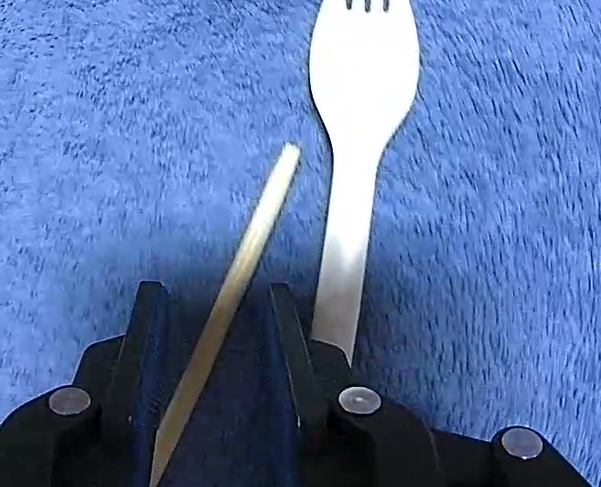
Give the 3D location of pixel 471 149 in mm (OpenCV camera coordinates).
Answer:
(44, -22, 130)

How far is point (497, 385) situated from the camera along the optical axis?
12.1cm

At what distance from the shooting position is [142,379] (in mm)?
85

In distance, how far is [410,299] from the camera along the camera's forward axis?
4.96 inches

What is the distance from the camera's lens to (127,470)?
0.07m

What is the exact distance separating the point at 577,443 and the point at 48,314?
5.55 inches

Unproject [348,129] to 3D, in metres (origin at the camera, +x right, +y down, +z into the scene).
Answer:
(0.012, -0.027, 0.125)

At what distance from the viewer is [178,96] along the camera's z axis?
0.14 m

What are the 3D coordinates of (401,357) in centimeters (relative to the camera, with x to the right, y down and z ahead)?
(2.4, 2.7, 12.4)

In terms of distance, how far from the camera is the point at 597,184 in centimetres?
12.7

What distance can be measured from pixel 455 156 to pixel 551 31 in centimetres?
5.0

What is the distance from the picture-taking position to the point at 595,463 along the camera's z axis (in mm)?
116

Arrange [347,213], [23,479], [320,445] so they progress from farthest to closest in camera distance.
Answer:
[347,213], [320,445], [23,479]

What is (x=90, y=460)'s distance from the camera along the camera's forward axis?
0.07 meters

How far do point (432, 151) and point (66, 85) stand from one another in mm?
104

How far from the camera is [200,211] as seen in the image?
132 mm

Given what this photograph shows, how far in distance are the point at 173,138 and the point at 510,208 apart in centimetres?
8.8

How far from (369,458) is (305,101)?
92 millimetres

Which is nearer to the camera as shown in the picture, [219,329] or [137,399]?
[137,399]

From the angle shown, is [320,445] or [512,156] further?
[512,156]

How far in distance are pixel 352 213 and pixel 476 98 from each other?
0.05 metres

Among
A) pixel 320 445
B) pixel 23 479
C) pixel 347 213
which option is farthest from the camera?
pixel 347 213

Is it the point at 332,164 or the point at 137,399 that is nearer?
the point at 137,399
